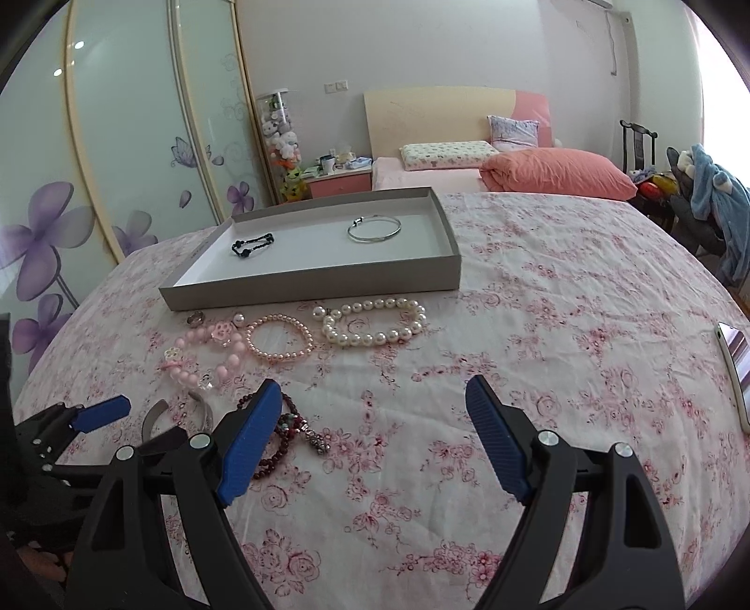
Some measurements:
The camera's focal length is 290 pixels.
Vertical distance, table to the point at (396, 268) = 3 centimetres.
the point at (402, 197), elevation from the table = 2 centimetres.
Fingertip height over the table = 5 centimetres.
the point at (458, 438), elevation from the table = 0 centimetres.
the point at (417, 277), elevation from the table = 2 centimetres.
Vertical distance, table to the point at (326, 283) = 2 centimetres.
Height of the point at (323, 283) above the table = 2 centimetres.
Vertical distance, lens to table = 16 centimetres.
